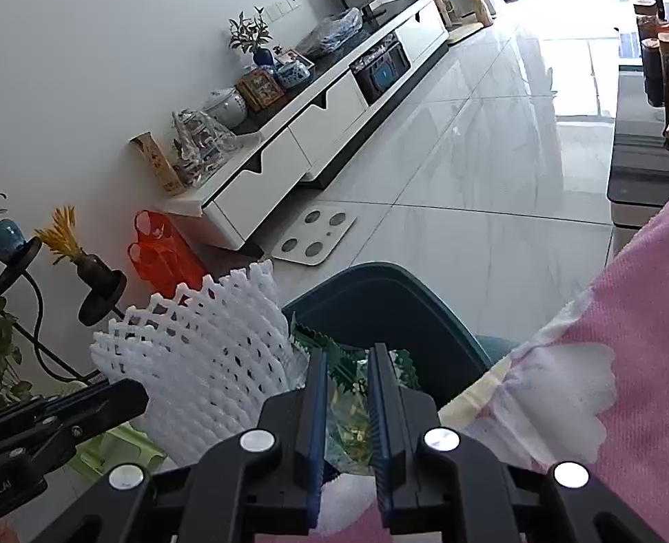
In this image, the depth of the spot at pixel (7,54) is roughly 1.10 m.
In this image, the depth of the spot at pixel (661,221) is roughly 0.17 m.
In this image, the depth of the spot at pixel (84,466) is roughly 1.05 m.
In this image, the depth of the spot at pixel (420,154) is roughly 1.72 m.
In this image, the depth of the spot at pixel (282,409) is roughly 0.10 m.
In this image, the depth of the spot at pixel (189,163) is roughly 1.57 m.
